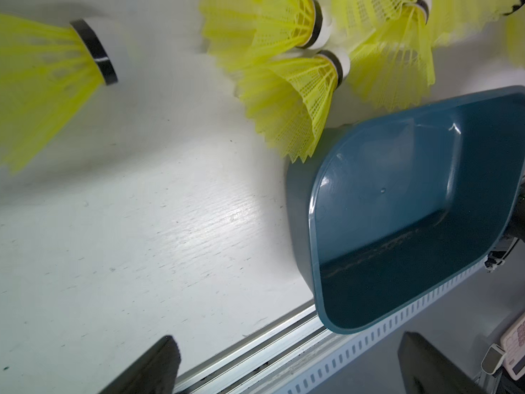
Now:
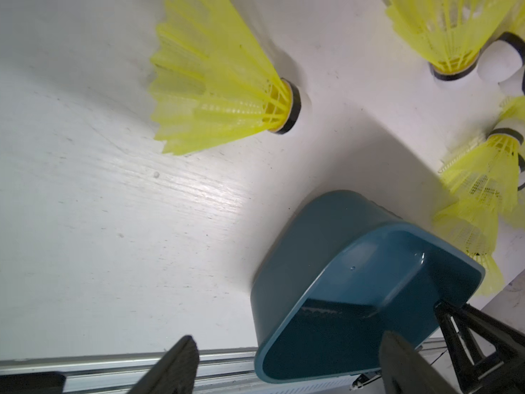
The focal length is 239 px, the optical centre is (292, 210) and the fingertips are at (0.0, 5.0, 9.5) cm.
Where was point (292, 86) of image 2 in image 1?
[76, 24]
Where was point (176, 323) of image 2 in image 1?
[230, 309]
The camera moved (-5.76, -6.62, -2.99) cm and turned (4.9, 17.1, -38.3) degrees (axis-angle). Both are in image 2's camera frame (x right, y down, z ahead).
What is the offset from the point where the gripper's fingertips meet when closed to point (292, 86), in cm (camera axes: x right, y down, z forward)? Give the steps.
Match in image 1: (76, 24)
Lens distortion: small
Without the rotation = (76, 24) rotated by (-4.9, -17.1, 38.3) degrees = (152, -117)
Shift in y = -117 - 86 = -203 px
Pixels from centre = -117 - 210 = -327 px
Depth = (focal length · move down - pixels from centre · move ahead) / shift = (239 · (-6.62) - (-327) · (-2.99)) / (-203) = (-1582.18 - 977.73) / (-203) = -2559.91 / (-203) = 12.6 cm
Right of the camera ≈ 0.0 cm
Down from the camera ≈ -6.1 cm
From the fingertips = (right, down, depth) - fingertips = (0.0, -6.1, 12.6) - (0.0, 5.0, 9.5) = (0.0, -11.1, 3.1) cm
If I closed now, would that point be between the fingertips? no
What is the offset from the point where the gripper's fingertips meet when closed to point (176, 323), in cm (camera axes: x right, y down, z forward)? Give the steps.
Match in image 1: (230, 309)
Lens distortion: small
Without the rotation = (230, 309) rotated by (-4.9, -17.1, 38.3) degrees = (76, 253)
Shift in x = 76 - 176 = -100 px
Pixels from centre = 76 - 292 = -216 px
Depth = (focal length · move right - pixels from centre · move ahead) / shift = (239 · (-5.76) - (-216) · (-2.99)) / (-100) = (-1376.64 - 645.84) / (-100) = -2022.48 / (-100) = 20.2 cm
Right of the camera ≈ -9.9 cm
Down from the camera ≈ 9.0 cm
From the fingertips = (right, down, depth) - fingertips = (-9.9, 9.0, 20.2) - (0.0, 5.0, 9.5) = (-9.9, 4.0, 10.7) cm
If I closed now, would that point be between the fingertips? no
